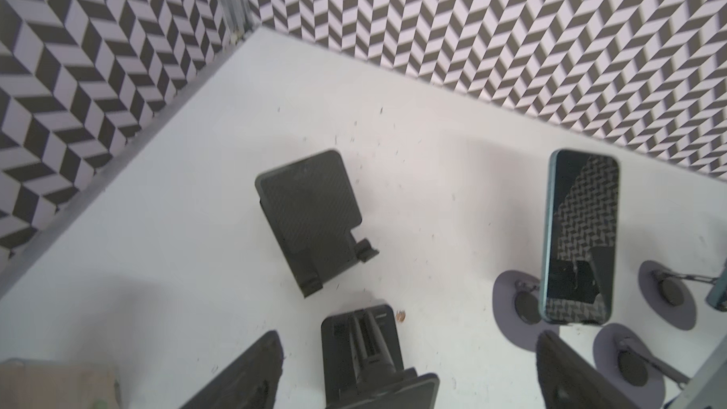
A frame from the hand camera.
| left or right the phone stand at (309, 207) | Left |
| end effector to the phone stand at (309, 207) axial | 13.6cm |
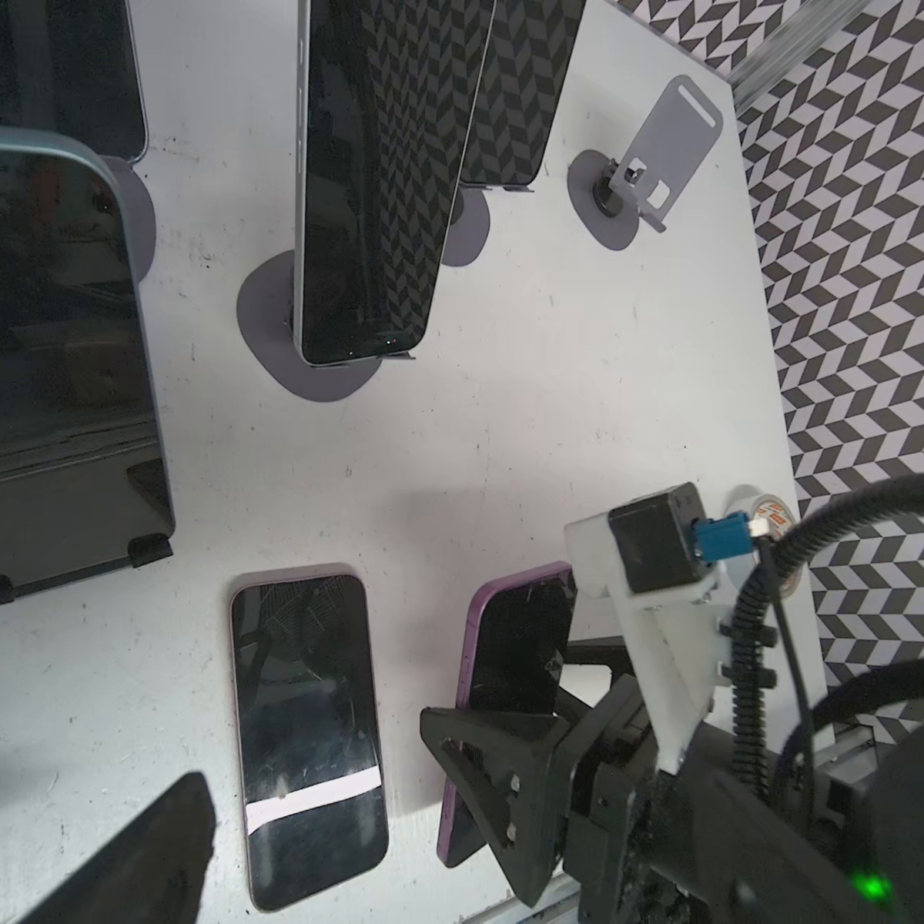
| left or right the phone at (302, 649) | Left |
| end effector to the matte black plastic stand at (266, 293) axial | 25.7cm |
